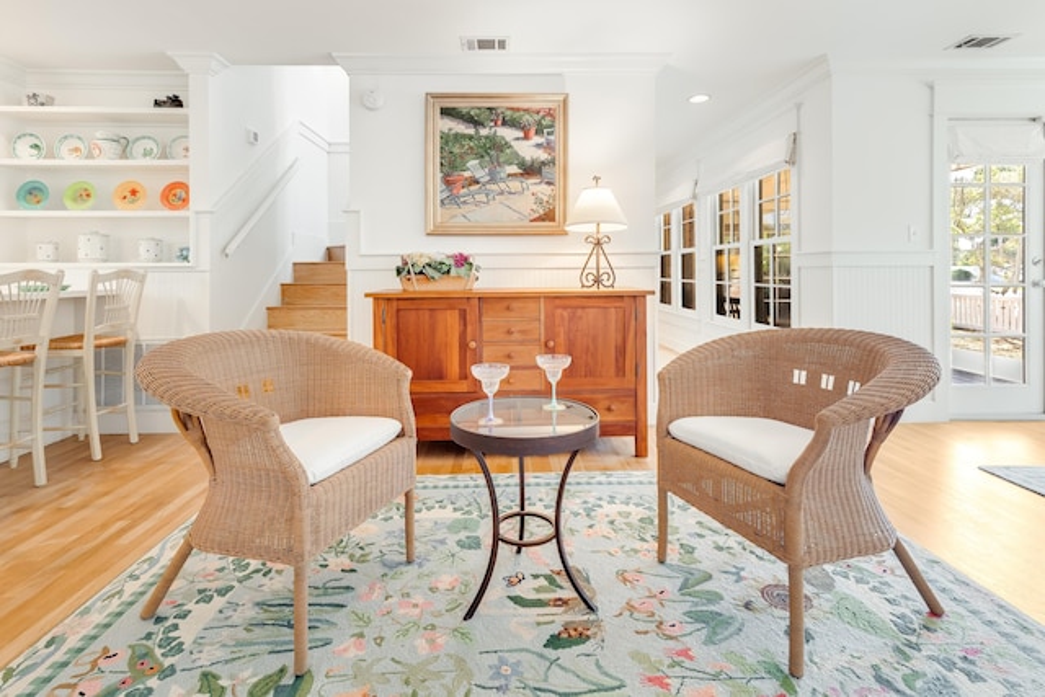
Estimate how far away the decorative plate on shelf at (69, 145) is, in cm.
407.8
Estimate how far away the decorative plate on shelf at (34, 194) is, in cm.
409.4
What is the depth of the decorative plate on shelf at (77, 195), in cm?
412.9
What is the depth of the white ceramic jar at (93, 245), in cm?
405.1
